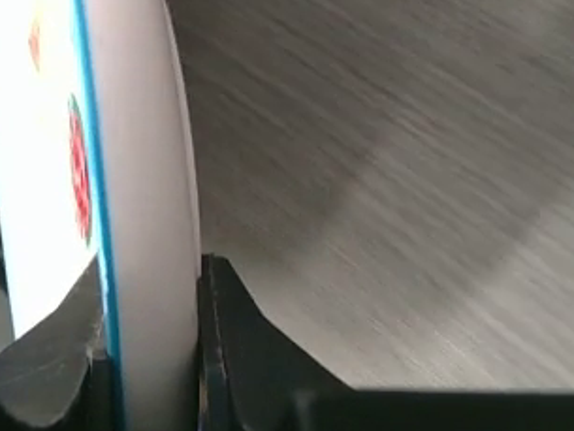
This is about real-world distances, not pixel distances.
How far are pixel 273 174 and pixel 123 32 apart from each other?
0.427 ft

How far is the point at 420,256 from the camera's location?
0.667ft

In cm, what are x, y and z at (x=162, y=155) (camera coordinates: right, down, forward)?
(-1.6, -0.8, 9.5)

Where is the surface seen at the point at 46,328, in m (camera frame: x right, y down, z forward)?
(-0.033, 0.015, 0.097)

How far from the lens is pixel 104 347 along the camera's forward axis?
9.2 centimetres

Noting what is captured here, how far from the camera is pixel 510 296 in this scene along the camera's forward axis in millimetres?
192

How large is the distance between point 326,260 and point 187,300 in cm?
12.8

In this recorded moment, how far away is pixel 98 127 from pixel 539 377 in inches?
5.74

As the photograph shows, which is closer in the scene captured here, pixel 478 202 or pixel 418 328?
pixel 478 202

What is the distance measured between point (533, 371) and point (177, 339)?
0.13 m

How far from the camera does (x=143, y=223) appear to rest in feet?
0.30

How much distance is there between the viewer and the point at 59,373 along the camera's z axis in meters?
0.08

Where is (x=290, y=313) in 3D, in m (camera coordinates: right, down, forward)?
(0.000, 0.031, 0.241)

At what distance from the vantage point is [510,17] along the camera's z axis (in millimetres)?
165

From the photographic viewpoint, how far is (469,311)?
0.20 m

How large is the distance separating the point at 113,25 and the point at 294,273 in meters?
0.15

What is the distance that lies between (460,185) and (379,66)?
0.04 metres

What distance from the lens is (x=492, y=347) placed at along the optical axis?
0.20 m

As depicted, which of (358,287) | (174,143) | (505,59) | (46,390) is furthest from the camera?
(358,287)

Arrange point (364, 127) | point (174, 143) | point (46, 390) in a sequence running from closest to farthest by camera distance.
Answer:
1. point (46, 390)
2. point (174, 143)
3. point (364, 127)

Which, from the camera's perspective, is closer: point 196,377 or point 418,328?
point 196,377

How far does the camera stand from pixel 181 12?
218mm

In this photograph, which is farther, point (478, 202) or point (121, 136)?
point (478, 202)
